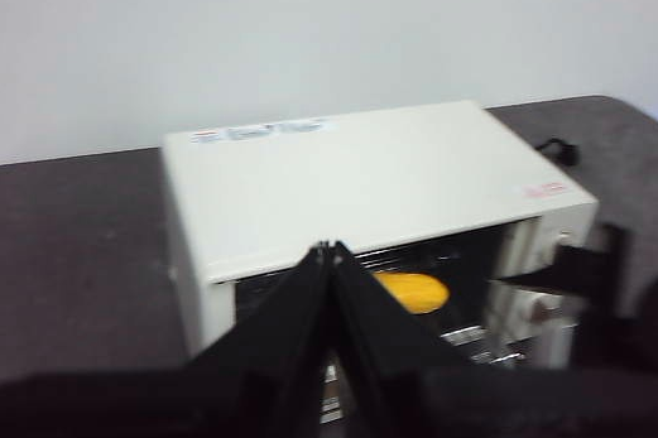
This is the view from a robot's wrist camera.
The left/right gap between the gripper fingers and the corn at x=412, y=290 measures eight centimetres to the right.
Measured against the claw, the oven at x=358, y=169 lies right.
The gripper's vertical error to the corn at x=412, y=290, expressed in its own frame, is twenty-four centimetres down.
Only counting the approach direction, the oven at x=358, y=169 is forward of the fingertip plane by thirty-eight centimetres.
